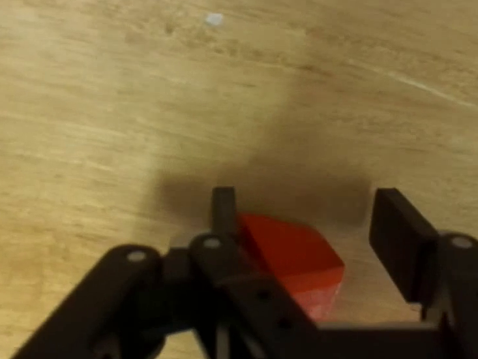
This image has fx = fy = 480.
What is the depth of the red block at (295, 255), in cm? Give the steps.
Physical span ≈ 3.9 cm
Edge pixels: (255, 215), (335, 295)
Apparent span = √((335 − 255)² + (295 − 215)²) = 113 px
Depth = focal length × physical span ÷ apparent span = 480 × 3.9 ÷ 113 = 16.6 cm
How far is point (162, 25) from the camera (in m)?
0.148
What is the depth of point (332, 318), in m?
0.195
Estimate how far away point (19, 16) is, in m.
0.147
